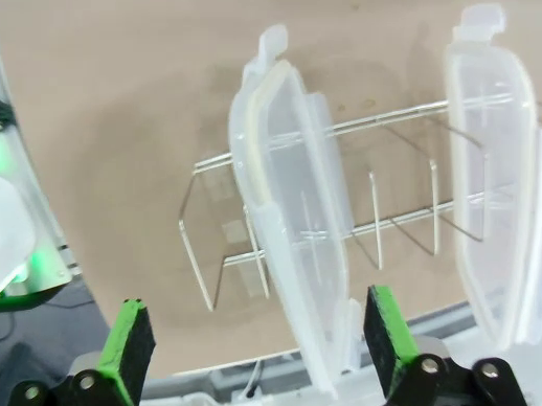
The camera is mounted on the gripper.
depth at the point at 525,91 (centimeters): 13.6
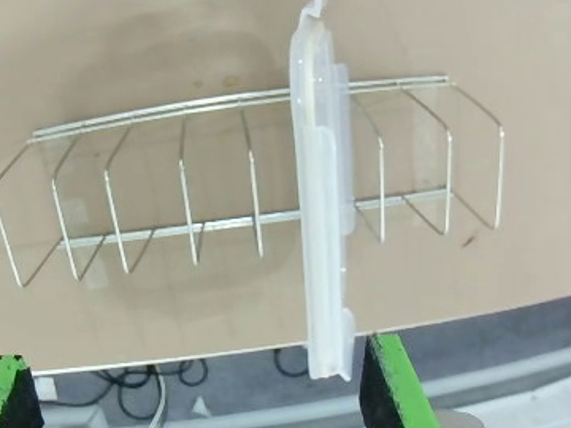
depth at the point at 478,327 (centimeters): 157.5
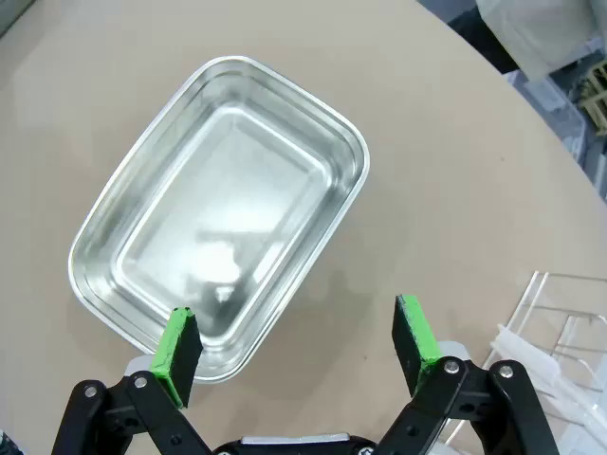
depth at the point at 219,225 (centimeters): 24.1
